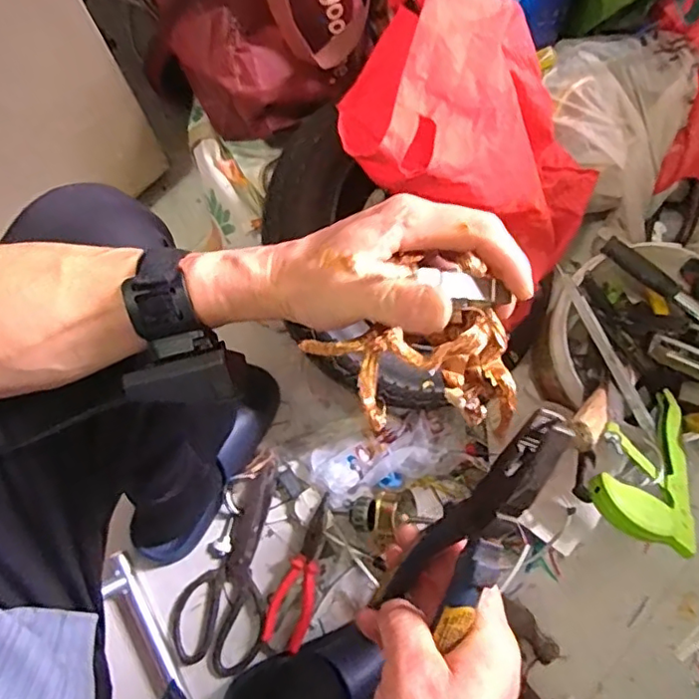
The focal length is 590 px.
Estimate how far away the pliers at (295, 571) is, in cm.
74.0
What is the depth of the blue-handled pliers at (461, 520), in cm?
30.3
